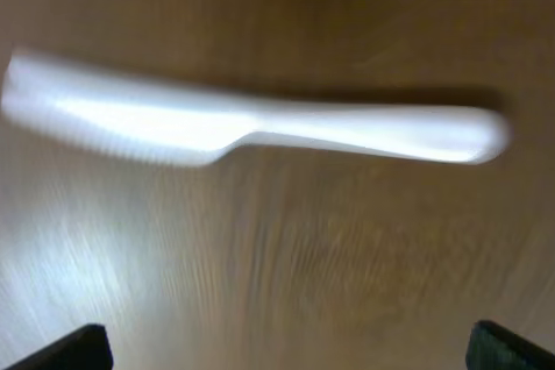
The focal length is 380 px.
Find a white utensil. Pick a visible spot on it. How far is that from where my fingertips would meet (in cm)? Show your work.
Where the fingertips would meet: pixel (288, 343), depth ≈ 9.5 cm
White utensil: pixel (126, 115), depth ≈ 13.2 cm
Ahead = object depth - fingertip depth = 13.2 - 9.5 = 3.7 cm
Right of the fingertips ≈ -5.7 cm
Down from the fingertips ≈ -6.7 cm
Total distance = sqrt(ahead^2 + right^2 + down^2) = sqrt(3.7^2 + (-5.7)^2 + (-6.7)^2) = 9.5 cm
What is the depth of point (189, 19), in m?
0.118
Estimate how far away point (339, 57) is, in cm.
12.8
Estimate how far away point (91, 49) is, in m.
0.120
